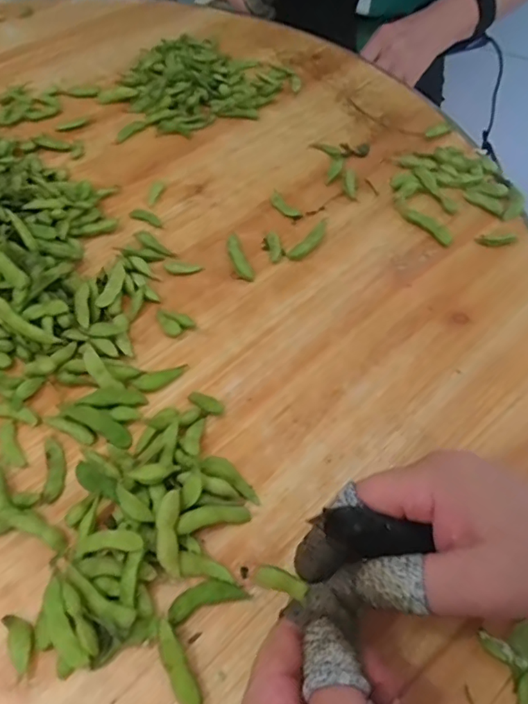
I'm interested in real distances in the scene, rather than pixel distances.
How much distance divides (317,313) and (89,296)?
0.18m

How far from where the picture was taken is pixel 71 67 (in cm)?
69.0

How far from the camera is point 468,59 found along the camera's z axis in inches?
35.41

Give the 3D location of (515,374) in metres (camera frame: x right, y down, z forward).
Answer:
(0.179, 0.016, 0.381)

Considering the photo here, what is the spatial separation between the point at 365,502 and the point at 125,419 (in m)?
0.19

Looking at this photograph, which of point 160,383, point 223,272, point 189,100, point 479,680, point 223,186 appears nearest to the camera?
point 479,680

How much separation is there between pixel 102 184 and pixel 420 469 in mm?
433

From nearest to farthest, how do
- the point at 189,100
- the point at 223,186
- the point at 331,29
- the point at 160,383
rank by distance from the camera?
the point at 160,383, the point at 223,186, the point at 189,100, the point at 331,29

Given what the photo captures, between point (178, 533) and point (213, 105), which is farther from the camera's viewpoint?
point (213, 105)

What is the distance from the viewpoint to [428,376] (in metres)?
0.38

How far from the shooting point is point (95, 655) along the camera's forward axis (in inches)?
10.81

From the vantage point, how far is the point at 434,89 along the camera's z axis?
1002 millimetres

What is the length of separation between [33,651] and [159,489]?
0.10 m

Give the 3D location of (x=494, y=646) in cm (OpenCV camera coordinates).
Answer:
(11.5, 14.8, 26.7)

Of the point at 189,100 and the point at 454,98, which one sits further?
the point at 454,98

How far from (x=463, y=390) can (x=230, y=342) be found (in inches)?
6.76

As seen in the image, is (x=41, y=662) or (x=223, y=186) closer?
(x=41, y=662)

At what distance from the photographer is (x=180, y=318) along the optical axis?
1.338ft

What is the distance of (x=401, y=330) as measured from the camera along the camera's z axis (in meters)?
0.41

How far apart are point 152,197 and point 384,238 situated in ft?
0.74

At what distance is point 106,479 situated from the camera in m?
0.33

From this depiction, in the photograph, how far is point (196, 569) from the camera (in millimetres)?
303

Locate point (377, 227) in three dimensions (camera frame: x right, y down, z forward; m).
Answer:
(0.101, -0.111, 0.472)
